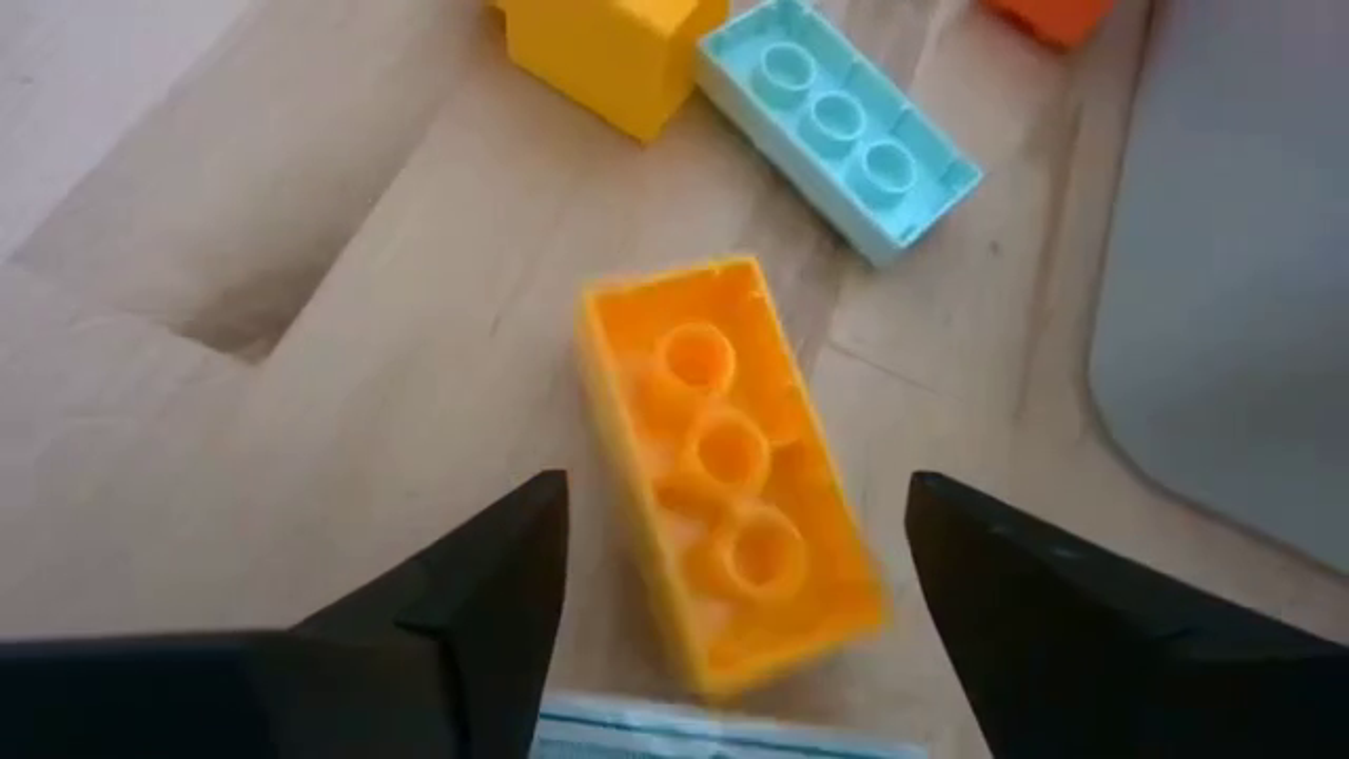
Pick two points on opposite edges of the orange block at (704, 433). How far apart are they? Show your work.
Actual size ≈ 6.4 cm
Endpoints: (643, 279), (796, 667)
Size in the image = √((796 − 643)² + (667 − 279)²) = 417 px
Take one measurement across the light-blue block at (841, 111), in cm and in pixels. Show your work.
Actual size ≈ 3.2 cm
Endpoints: (781, 171), (881, 72)
Size in the image = √((881 − 781)² + (171 − 72)²) = 141 px
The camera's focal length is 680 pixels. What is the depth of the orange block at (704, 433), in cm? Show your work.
Depth = focal length × actual size / size in the image = 680 × 6.4 / 417 = 10.4 cm
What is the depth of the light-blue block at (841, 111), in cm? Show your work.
Depth = focal length × actual size / size in the image = 680 × 3.2 / 141 = 15.4 cm
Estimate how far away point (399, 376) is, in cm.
12.2
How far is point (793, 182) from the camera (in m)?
0.146
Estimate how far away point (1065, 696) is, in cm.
7.0
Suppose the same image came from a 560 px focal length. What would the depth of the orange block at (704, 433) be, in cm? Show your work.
Depth = focal length × actual size / size in the image = 560 × 6.4 / 417 = 8.6 cm
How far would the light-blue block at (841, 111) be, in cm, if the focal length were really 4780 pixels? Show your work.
Depth = focal length × actual size / size in the image = 4780 × 3.2 / 141 = 108.5 cm
